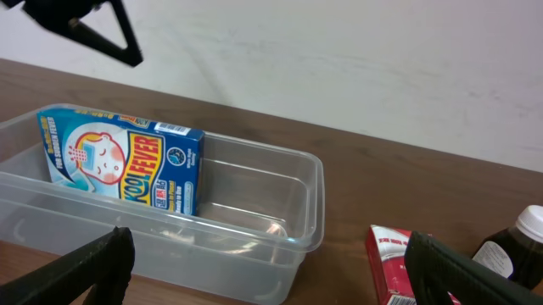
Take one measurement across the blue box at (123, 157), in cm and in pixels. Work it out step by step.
Real span ~ 17.0 cm
Endpoints: (43, 141), (198, 173)
Apparent span = sqrt((198 - 43)**2 + (173 - 141)**2) = 158 px
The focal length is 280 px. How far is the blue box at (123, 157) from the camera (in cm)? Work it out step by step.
Distance = focal length * real span / apparent span = 280 * 17.0 / 158 = 30.1 cm
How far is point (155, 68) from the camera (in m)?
0.617
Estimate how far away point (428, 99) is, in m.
0.539
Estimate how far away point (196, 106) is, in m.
0.604
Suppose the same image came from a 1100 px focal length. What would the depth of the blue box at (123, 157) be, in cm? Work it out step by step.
Distance = focal length * real span / apparent span = 1100 * 17.0 / 158 = 118.4 cm
